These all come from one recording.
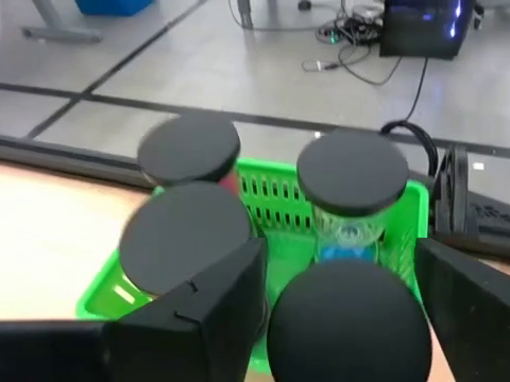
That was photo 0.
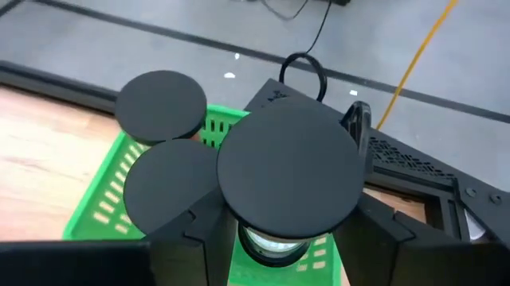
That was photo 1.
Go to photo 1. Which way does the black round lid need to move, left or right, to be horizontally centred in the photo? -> right
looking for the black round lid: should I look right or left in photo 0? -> right
